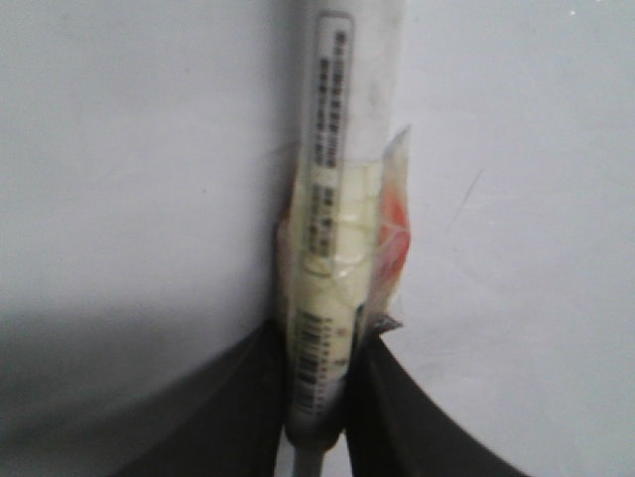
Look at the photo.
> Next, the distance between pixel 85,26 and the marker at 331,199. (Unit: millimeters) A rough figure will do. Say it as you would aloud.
fifty millimetres
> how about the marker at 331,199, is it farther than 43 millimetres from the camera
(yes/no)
yes
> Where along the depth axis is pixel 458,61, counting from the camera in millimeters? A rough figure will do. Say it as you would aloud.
ninety-nine millimetres
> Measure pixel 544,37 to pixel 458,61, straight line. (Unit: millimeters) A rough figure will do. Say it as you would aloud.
nineteen millimetres
